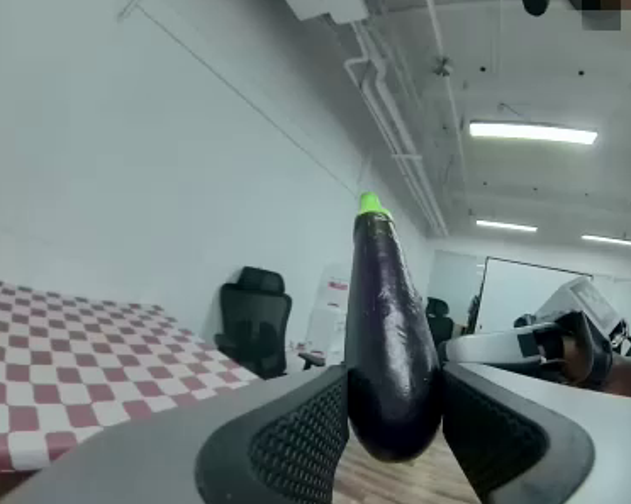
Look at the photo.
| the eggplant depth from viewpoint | 0.1m |
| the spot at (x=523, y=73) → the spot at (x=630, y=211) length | 4.1m |
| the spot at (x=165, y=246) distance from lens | 1.4m |
